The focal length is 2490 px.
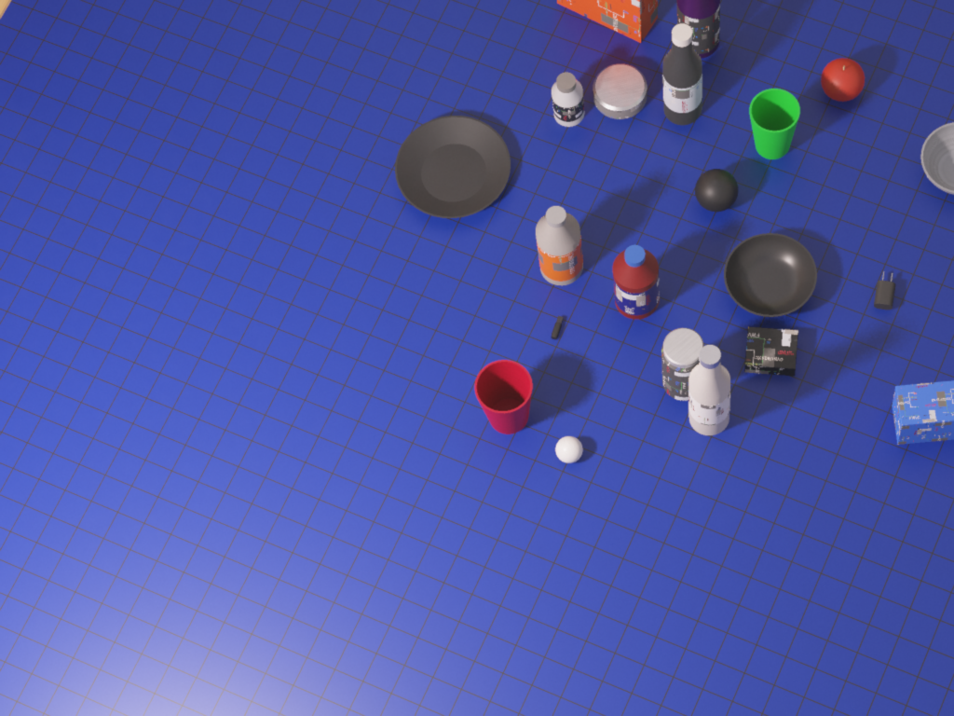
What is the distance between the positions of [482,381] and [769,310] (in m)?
0.457

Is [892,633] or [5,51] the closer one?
[892,633]

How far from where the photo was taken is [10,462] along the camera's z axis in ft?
12.387

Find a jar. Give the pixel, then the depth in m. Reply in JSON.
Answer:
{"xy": [679, 361], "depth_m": 3.607}

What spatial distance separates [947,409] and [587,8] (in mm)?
893

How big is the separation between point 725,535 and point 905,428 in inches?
11.96

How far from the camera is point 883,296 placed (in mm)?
3747

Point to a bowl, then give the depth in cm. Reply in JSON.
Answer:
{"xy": [770, 275], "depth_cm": 379.4}

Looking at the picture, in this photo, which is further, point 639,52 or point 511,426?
point 639,52

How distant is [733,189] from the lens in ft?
12.478

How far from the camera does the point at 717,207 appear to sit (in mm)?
3808

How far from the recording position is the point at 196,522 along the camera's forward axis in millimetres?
3712

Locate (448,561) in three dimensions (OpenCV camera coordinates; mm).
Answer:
(-42, 299, 3655)

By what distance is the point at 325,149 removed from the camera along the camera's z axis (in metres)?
3.949

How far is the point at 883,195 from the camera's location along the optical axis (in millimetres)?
3837

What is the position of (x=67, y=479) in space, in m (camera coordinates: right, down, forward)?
(-0.618, 0.184, 3.757)

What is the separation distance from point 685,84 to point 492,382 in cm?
55.1

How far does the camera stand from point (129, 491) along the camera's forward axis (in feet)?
12.272
